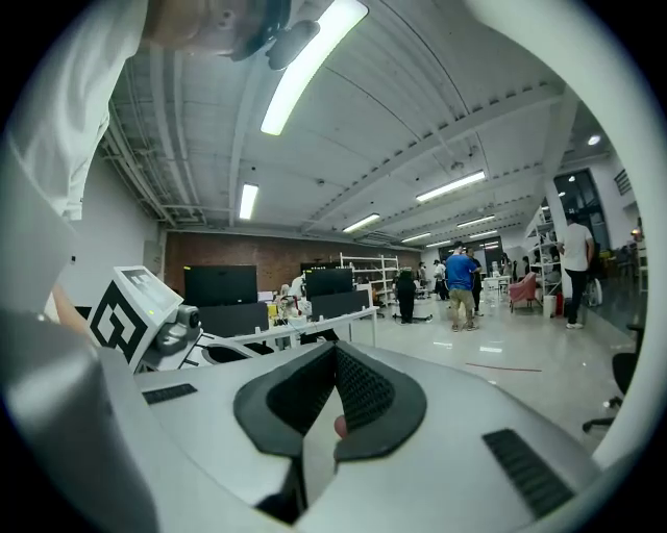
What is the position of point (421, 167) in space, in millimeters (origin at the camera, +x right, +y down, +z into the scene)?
(1408, -1618, 2188)

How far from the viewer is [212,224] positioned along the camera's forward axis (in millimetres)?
3293

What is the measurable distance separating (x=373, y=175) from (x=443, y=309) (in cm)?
411.6

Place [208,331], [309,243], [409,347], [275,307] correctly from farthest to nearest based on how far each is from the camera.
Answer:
[309,243] → [409,347] → [275,307] → [208,331]

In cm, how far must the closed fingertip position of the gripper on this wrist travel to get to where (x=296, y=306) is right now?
142.0

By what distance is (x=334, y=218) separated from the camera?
422.5 centimetres

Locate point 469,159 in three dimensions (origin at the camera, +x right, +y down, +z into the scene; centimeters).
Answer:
(216.1, -170.4, 181.4)

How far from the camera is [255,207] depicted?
3.172 metres

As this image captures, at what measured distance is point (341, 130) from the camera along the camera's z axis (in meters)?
1.534

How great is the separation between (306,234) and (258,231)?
4.674ft

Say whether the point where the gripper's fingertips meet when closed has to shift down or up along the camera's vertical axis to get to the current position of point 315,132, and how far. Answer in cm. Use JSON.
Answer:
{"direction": "up", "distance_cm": 161.7}

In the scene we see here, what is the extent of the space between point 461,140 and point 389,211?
258.5cm

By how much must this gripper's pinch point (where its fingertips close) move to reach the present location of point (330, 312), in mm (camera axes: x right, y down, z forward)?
(-58, 458, 1483)

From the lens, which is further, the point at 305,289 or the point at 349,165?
the point at 349,165

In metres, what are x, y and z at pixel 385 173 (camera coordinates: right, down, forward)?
(0.728, -1.378, 2.135)

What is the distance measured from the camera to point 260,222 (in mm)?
3848

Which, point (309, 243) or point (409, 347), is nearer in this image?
point (409, 347)

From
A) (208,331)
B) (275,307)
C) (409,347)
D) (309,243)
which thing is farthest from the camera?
(309,243)

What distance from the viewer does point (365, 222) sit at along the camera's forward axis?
3.543 m

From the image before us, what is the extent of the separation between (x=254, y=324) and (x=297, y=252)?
352.2 cm

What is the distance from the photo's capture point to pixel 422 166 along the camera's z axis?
2156 millimetres

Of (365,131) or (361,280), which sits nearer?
(365,131)

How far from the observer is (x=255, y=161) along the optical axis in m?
1.861

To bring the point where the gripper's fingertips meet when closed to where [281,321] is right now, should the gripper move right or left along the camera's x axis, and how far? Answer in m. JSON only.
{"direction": "left", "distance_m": 0.498}

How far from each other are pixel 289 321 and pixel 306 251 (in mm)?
3525

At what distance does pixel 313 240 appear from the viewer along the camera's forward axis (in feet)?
15.954

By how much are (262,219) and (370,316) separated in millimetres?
3928
